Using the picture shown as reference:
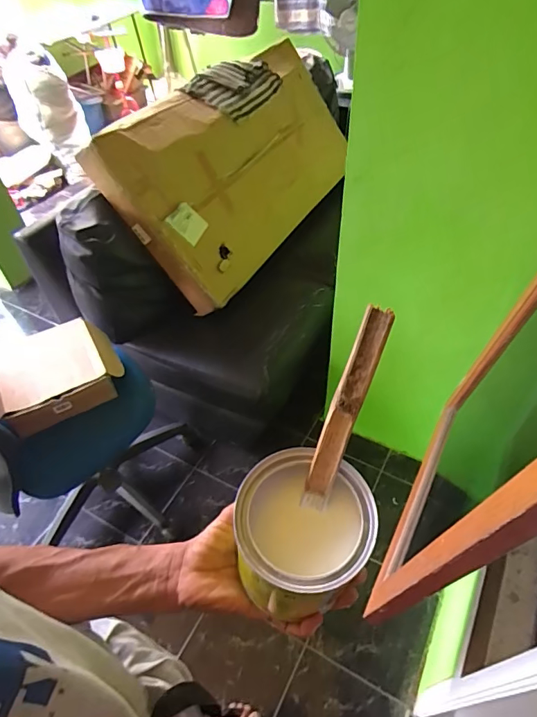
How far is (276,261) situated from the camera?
176.5cm

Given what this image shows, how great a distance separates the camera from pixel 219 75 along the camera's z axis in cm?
173.3

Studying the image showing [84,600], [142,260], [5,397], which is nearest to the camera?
[84,600]

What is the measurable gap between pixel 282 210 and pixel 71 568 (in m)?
1.572

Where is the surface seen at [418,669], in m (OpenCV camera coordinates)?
(0.408, 0.841, 1.181)

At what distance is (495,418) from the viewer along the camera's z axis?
118.7 centimetres

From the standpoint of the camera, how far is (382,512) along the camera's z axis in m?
1.498

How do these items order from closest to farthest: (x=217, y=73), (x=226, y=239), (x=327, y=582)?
(x=327, y=582) → (x=226, y=239) → (x=217, y=73)

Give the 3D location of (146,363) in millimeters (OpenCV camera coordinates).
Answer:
(-411, 14, 1546)

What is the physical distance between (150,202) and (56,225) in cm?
28.4

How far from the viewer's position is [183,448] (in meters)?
1.680

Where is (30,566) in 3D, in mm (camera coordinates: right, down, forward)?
(-208, 183, 407)

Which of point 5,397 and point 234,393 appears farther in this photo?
point 234,393

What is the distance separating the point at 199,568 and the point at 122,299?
1149mm

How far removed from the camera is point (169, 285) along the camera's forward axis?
4.883 feet

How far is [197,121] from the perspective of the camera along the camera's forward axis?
156.9 centimetres

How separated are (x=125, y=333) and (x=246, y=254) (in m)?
0.500

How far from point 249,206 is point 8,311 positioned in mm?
1494

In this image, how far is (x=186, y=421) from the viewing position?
1.651m

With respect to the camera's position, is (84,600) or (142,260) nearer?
(84,600)

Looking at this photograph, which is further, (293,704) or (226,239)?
(226,239)

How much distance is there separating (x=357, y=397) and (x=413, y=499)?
763mm

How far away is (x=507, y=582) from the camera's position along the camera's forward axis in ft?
3.052
